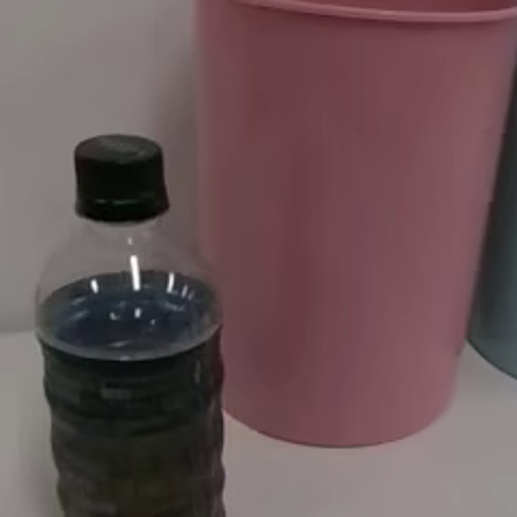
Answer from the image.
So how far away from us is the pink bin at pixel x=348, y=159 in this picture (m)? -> ~0.360 meters
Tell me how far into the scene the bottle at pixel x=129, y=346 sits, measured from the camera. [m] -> ~0.290 meters
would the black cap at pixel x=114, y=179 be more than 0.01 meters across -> Yes
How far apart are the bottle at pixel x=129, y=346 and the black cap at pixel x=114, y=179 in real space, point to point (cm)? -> ~5.7 centimeters
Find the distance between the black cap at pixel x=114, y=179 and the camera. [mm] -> ~278 millimeters
